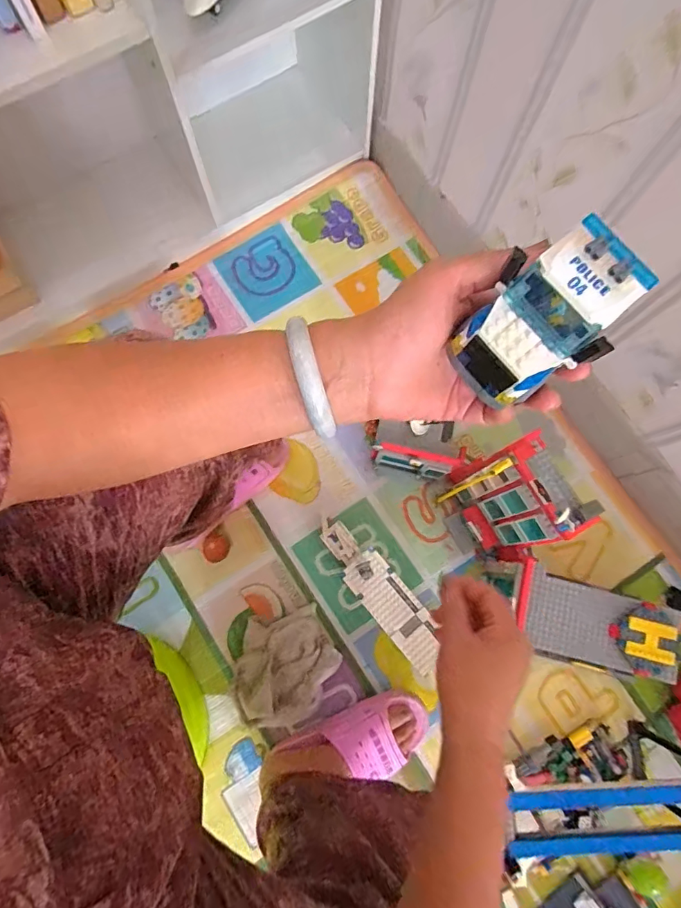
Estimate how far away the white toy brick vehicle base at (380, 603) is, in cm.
71.8
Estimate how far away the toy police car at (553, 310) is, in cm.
25.1
